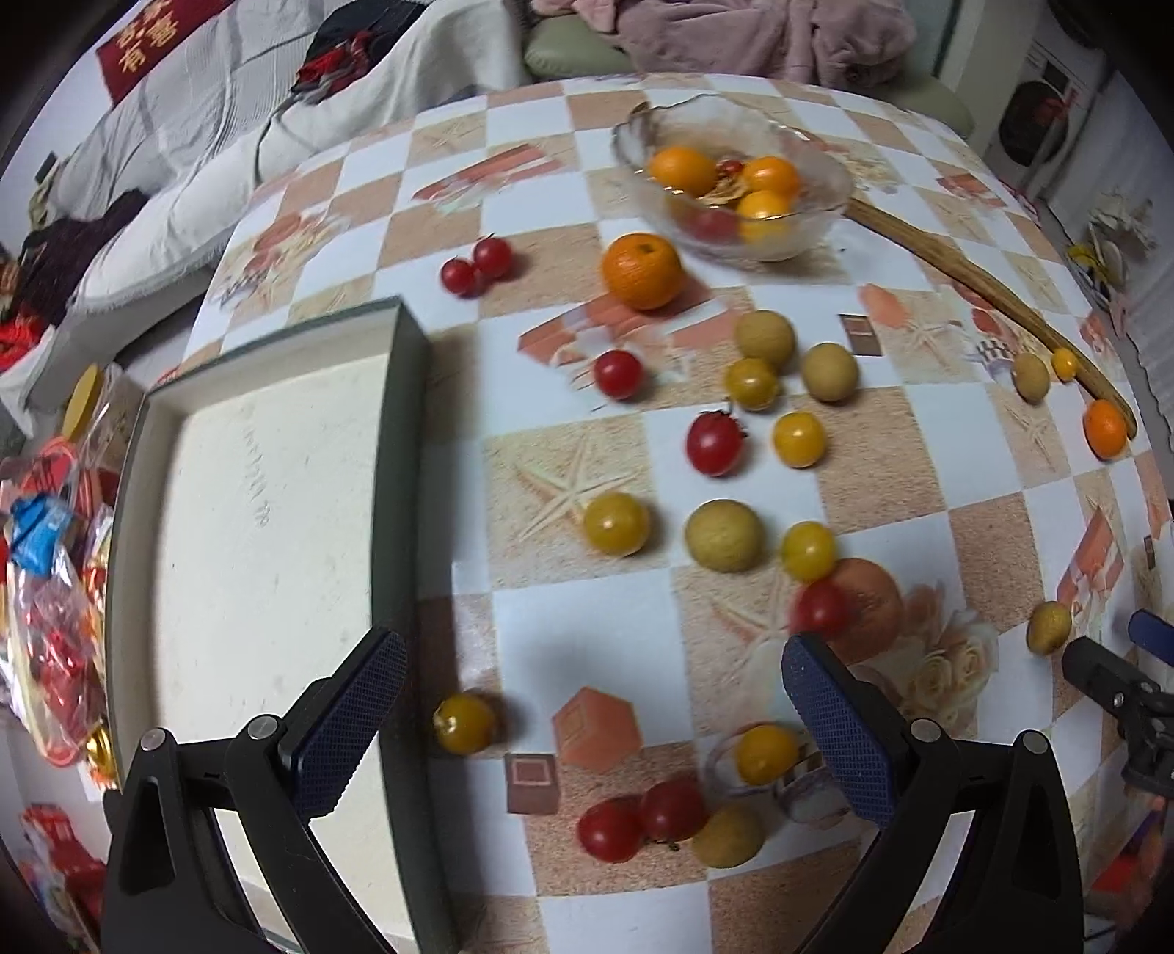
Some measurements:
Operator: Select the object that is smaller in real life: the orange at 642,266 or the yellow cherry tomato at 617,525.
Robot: yellow cherry tomato
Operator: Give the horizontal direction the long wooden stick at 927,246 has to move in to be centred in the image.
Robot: left
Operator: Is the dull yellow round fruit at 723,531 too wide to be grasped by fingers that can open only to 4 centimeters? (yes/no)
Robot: no
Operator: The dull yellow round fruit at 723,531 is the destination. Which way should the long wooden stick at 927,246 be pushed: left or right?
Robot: left
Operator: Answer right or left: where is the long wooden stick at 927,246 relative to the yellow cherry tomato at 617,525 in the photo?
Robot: right
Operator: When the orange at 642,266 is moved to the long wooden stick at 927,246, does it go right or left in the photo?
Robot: right
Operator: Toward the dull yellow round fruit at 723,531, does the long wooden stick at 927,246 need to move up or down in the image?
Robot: down
